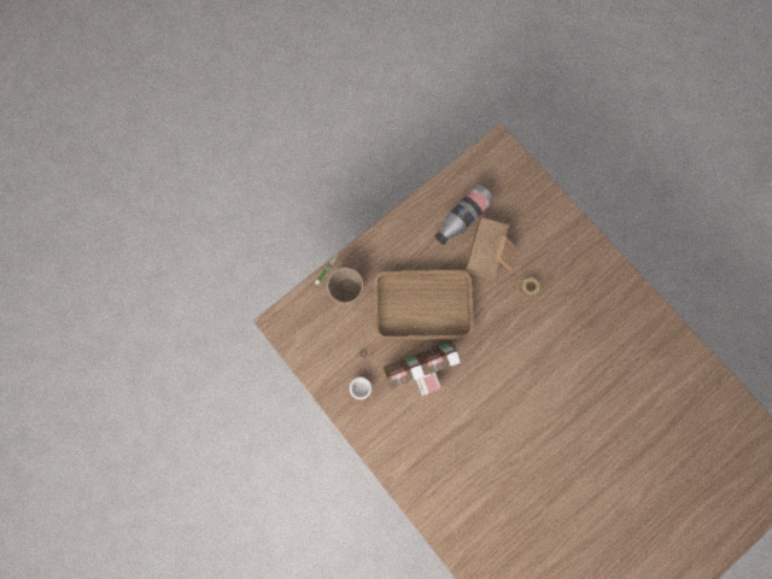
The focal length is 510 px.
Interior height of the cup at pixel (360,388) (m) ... 0.031
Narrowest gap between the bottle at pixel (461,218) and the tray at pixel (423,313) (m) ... 0.062
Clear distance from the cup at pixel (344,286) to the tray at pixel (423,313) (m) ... 0.025
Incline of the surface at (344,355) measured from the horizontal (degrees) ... 0
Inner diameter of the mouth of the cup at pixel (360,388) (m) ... 0.040
